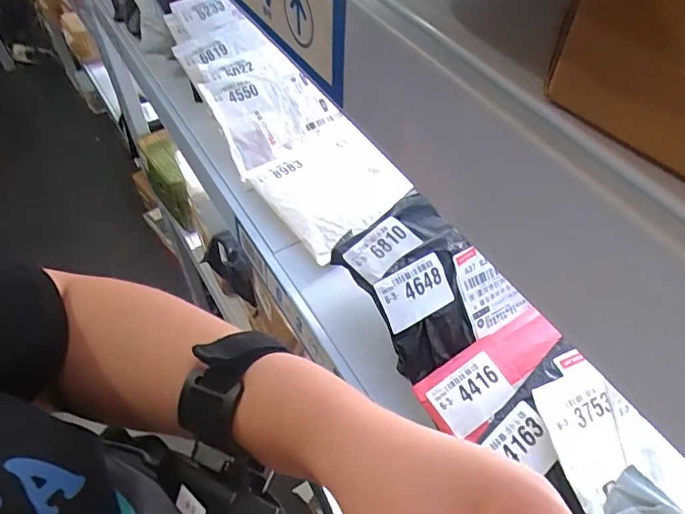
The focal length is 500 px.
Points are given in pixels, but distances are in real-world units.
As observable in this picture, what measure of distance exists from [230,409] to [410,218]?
9.58 inches

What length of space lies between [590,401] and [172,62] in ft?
2.05

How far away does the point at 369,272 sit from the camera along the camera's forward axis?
1.322ft

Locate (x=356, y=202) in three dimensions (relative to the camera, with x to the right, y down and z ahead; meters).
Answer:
(0.014, -0.054, 0.491)

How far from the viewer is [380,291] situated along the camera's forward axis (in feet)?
1.16

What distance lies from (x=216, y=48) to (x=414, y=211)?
1.154 ft

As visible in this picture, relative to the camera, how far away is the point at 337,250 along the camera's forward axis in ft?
1.35

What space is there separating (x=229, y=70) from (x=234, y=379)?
0.44m

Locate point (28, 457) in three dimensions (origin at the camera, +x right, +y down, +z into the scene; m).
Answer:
(-0.131, 0.084, 0.211)

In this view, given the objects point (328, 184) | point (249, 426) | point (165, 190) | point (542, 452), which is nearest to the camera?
point (249, 426)

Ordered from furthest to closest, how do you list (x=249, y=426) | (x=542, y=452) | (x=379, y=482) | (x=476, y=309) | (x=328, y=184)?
(x=328, y=184) → (x=476, y=309) → (x=542, y=452) → (x=249, y=426) → (x=379, y=482)

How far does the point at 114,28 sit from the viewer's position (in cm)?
75.7

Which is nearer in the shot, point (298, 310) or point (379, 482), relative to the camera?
point (379, 482)

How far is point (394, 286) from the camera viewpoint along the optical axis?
0.36m

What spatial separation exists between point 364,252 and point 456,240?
74 millimetres

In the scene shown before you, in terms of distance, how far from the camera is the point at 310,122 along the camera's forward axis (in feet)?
1.89

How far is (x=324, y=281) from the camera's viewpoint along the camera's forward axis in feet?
1.53

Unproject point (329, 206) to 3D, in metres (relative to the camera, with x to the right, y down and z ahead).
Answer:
(-0.013, -0.050, 0.496)

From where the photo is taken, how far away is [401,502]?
0.19 meters

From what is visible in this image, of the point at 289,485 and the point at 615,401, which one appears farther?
the point at 289,485

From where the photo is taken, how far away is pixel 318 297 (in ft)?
1.53

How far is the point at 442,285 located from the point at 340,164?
8.21 inches

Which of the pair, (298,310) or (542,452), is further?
(298,310)
